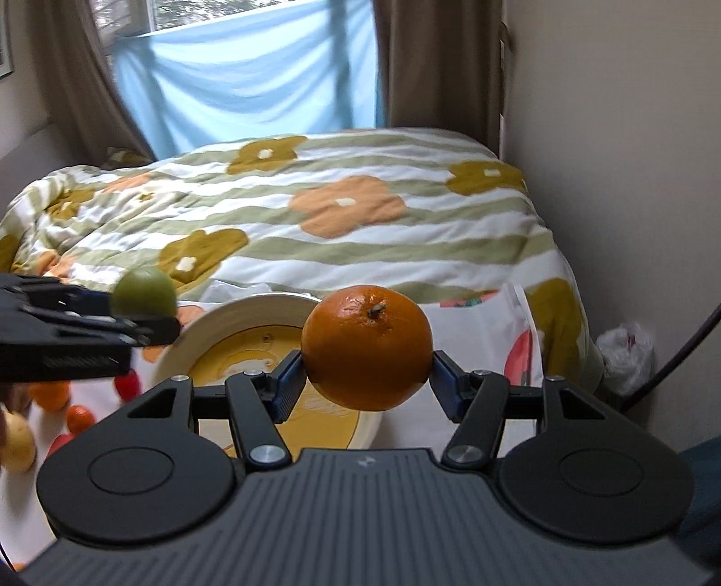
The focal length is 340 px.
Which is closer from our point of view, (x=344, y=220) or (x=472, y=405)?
(x=472, y=405)

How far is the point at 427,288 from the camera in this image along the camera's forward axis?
1.924 ft

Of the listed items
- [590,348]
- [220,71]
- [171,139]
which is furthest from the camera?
[171,139]

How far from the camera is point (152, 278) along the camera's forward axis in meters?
0.180

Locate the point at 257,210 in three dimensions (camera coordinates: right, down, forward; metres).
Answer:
(-0.273, -0.174, 0.821)

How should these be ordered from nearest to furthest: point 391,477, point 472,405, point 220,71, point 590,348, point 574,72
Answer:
point 391,477 < point 472,405 < point 590,348 < point 574,72 < point 220,71

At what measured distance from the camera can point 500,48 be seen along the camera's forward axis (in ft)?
3.173

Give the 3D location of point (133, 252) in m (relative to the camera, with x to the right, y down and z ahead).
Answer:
(-0.647, -0.073, 0.777)

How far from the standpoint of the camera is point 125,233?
0.839m

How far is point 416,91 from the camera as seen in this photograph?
1188mm

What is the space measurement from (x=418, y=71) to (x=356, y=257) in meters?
0.914

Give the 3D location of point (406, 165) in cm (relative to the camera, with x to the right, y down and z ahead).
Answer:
(12.4, -33.4, 94.9)

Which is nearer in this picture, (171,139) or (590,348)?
(590,348)

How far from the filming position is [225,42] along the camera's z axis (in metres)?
1.129

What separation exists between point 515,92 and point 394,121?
1.701 feet

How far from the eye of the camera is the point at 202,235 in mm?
770

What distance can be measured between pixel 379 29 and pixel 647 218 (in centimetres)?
115.9

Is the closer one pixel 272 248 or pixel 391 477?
pixel 391 477

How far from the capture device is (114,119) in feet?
3.945

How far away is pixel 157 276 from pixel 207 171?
1.050 meters

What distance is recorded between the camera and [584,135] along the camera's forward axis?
26.93 inches

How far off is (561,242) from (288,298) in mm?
904

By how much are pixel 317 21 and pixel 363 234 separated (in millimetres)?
1084
